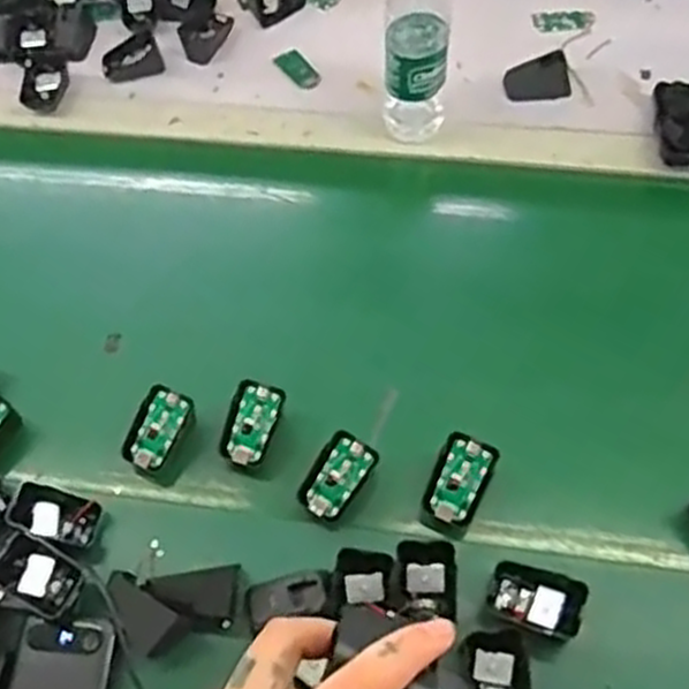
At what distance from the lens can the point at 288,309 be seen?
41.16 inches

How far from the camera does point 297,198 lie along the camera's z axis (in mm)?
966

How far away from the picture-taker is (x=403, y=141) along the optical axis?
929mm

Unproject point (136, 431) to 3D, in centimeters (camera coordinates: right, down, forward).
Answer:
(-17.6, 7.3, 73.7)

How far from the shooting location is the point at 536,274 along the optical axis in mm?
1001

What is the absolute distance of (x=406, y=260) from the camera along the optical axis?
102.8 cm

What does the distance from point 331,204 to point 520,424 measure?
0.34 metres

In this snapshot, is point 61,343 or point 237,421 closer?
point 237,421

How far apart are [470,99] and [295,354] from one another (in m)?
0.36

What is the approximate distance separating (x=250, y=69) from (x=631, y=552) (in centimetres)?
65.7

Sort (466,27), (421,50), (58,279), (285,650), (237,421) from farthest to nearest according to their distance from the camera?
(466,27) → (58,279) → (421,50) → (237,421) → (285,650)

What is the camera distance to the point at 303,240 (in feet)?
3.31

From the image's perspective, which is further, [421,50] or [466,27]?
[466,27]

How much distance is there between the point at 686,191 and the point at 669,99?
10.2 centimetres

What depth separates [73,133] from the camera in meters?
0.97

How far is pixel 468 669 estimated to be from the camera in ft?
2.08

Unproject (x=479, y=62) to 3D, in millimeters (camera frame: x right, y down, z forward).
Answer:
(153, -318, 992)

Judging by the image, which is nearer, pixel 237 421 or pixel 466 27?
pixel 237 421

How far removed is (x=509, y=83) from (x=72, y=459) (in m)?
0.65

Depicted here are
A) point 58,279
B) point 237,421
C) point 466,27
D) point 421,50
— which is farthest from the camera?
point 466,27

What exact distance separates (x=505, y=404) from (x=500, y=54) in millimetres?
405

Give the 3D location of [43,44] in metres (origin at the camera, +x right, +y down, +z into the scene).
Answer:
(-0.353, -0.352, 1.005)

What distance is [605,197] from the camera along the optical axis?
929 millimetres
